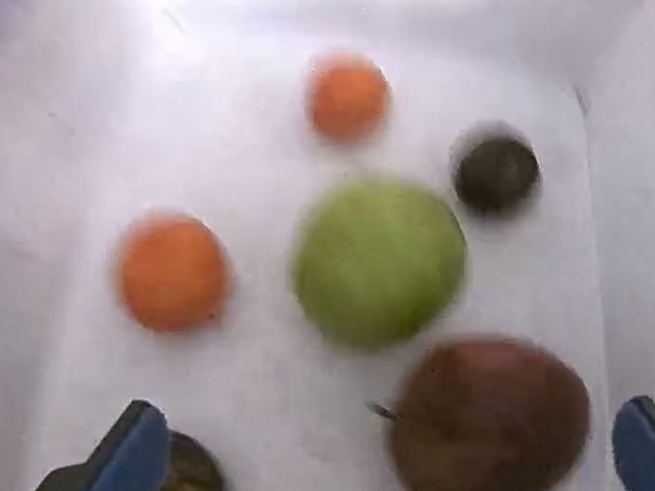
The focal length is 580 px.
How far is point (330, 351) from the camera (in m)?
0.229
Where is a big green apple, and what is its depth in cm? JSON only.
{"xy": [378, 274], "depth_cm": 19.2}
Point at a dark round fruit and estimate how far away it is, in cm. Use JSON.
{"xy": [496, 172], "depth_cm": 25.0}
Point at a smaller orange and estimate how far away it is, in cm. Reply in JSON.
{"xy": [349, 97], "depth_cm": 24.7}
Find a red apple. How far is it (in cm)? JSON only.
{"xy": [488, 431], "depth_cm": 17.0}
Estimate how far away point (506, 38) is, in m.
0.299
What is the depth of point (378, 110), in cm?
25.6
